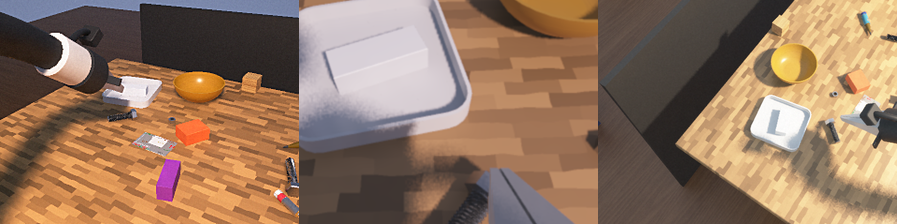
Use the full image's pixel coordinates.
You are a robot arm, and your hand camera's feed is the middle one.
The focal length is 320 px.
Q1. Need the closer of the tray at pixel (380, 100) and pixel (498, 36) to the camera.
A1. the tray at pixel (380, 100)

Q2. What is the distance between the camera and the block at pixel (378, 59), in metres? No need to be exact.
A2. about 0.24 metres

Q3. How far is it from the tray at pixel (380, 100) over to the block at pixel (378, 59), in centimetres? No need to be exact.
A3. about 3 centimetres

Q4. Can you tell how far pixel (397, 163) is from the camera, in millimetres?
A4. about 225 millimetres

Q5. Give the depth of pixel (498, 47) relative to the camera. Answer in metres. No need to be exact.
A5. about 0.29 metres

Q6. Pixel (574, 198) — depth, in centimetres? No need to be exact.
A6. about 22 centimetres

